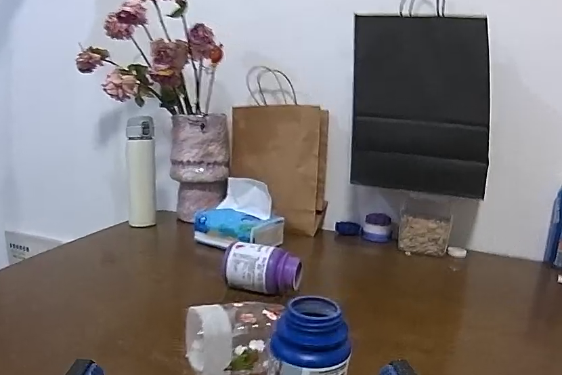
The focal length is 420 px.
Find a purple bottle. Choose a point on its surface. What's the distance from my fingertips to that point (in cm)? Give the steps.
Where the fingertips would meet: at (245, 365), depth: about 12.9 cm
Purple bottle: at (263, 265), depth: about 53.5 cm
Forward = object depth - fingertip depth = 53.5 - 12.9 = 40.6 cm
Right of the fingertips: about 2.7 cm
Down from the fingertips: about -1.7 cm
Total distance = sqrt(forward^2 + right^2 + down^2) = sqrt(40.6^2 + 2.7^2 + (-1.7)^2) = 40.7 cm
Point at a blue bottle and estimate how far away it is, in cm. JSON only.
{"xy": [309, 366], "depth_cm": 28.3}
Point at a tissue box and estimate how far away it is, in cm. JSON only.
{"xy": [239, 222], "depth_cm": 72.0}
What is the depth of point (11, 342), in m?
0.41
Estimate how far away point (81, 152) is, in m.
1.15
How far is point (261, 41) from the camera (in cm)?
84.6
